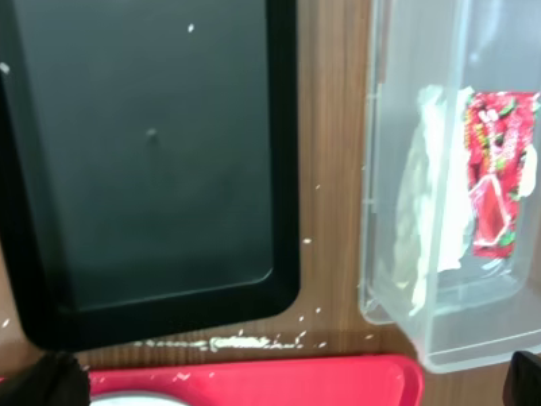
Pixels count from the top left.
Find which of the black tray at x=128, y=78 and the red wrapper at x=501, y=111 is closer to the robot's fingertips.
Looks like the black tray.

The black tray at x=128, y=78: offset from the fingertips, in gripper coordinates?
You'd move 4.3 inches to the left, 1.2 inches up and 8.7 inches forward.

